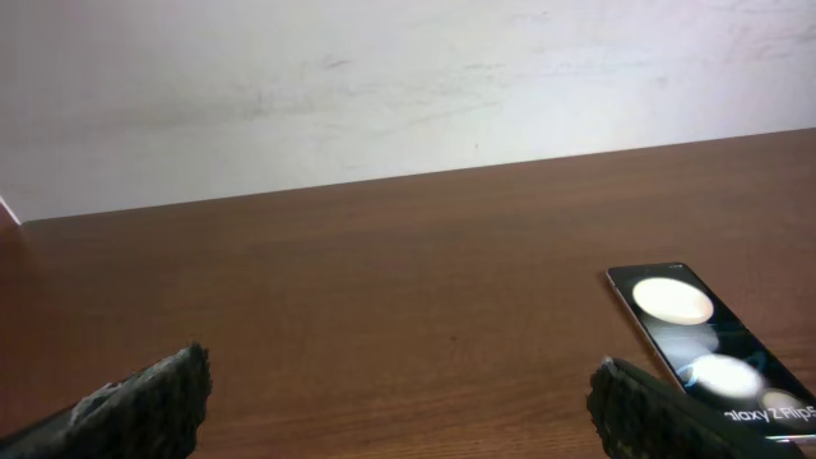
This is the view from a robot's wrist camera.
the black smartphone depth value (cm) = 28.9
